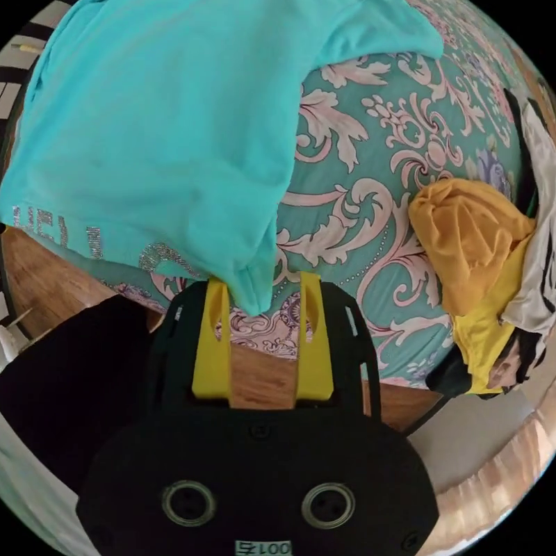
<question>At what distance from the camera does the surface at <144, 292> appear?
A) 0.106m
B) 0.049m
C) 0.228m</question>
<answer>C)</answer>
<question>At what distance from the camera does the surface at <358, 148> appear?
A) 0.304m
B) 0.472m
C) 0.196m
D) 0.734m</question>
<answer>C)</answer>
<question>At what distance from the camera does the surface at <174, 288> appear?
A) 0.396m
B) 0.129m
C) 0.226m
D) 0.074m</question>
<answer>C)</answer>
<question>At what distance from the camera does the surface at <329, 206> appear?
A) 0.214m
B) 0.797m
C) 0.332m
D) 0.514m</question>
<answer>A)</answer>
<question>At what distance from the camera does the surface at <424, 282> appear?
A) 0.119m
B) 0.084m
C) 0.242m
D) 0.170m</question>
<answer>C)</answer>
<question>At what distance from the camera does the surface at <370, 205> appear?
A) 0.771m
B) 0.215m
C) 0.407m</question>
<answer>B)</answer>
